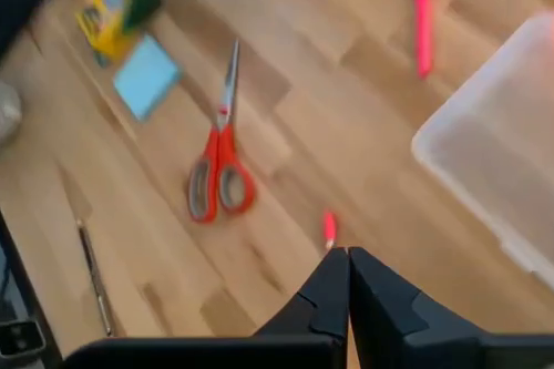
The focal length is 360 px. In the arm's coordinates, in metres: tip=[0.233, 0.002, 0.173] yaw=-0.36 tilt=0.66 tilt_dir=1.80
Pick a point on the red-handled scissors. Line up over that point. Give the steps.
Red-handled scissors: pixel (219, 177)
Spot straight below the gripper: (429, 264)
Error right in the image ≈ -0.194 m
Error up in the image ≈ 0.085 m
Image right, in the arm's axes = (cos(yaw), sin(yaw)) = (cos(-0.36), sin(-0.36)) = (0.936, -0.352)
Image up, in the arm's axes = (-sin(yaw), cos(yaw)) = (0.352, 0.936)
Move = error right × image right + error up × image up = -0.194 × (0.936, -0.352) + 0.085 × (0.352, 0.936) = (-0.152, 0.148) m
Goal = tip + move = (0.233, 0.002) + (-0.152, 0.148) = (0.081, 0.150) m
Distance to move = √((-0.152)² + 0.148²) = 0.212 m
Already lined up (within 0.02 m)? 0.212 ≥ 0.02, so no
